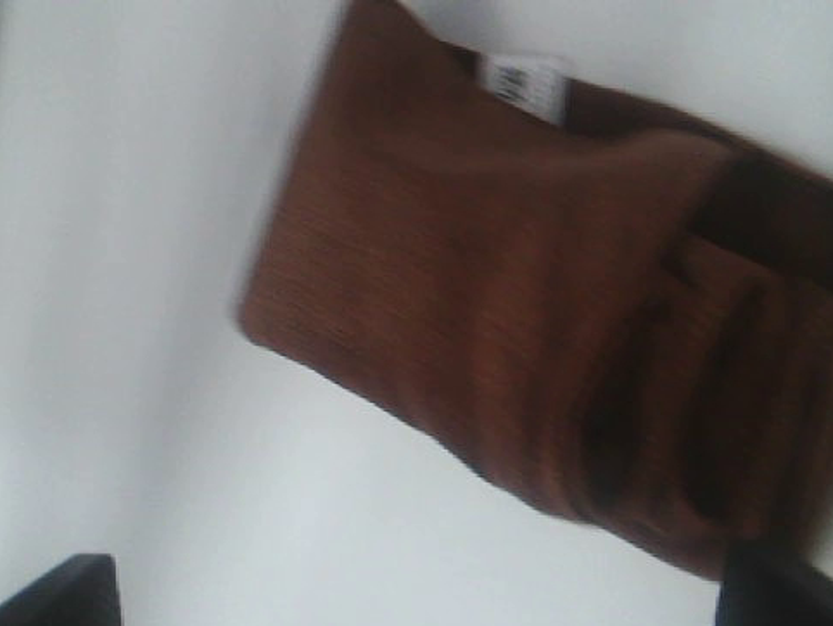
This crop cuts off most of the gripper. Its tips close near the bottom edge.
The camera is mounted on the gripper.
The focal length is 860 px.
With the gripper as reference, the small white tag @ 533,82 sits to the right.
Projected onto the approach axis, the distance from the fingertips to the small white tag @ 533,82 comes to 6.7in.
